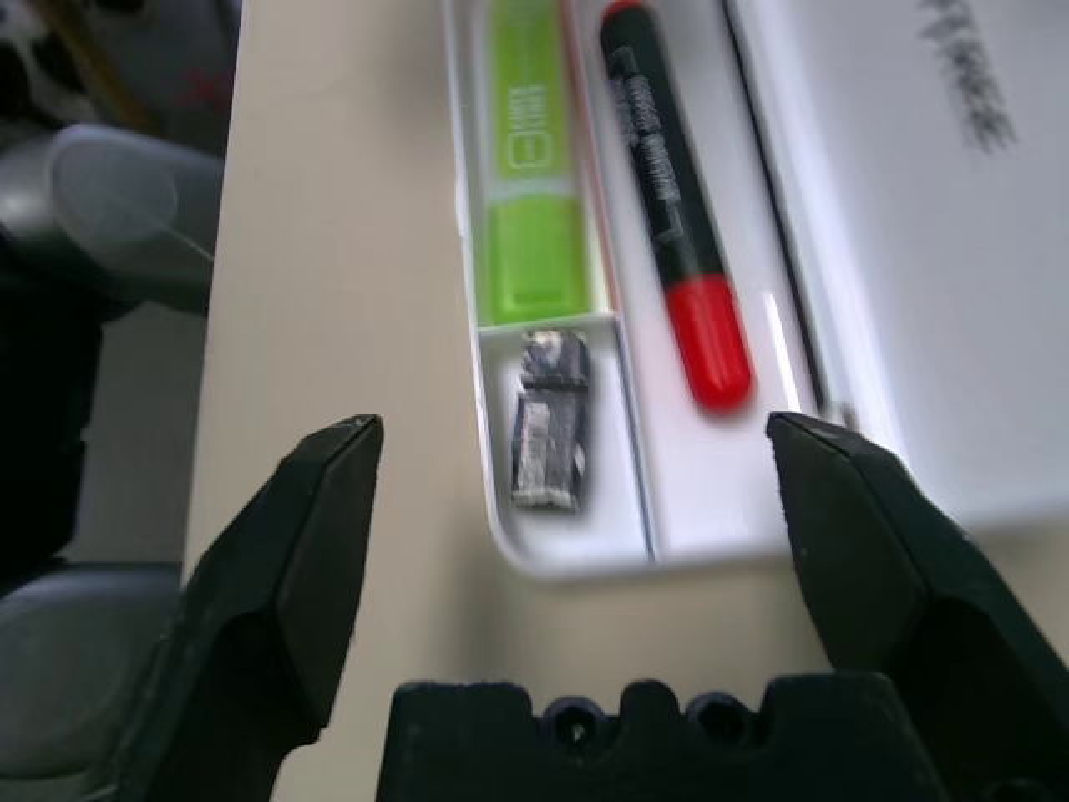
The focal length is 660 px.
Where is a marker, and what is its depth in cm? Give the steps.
Location: (699, 296)
Endpoints: (647, 213), (702, 198)
Size in the image = √((702 - 647)² + (213 - 198)²) = 57 px
Real size ≈ 1.4 cm
Distance = focal length × real size / size in the image = 660 × 1.4 / 57 = 16.2 cm
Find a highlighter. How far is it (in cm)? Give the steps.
Location: (537, 243)
Endpoints: (489, 162), (571, 157)
Size in the image = √((571 - 489)² + (162 - 157)²) = 82 px
Real size ≈ 2.3 cm
Distance = focal length × real size / size in the image = 660 × 2.3 / 82 = 18.5 cm
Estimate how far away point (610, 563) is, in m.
0.154
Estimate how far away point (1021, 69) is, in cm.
11.7
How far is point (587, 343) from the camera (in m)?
0.169
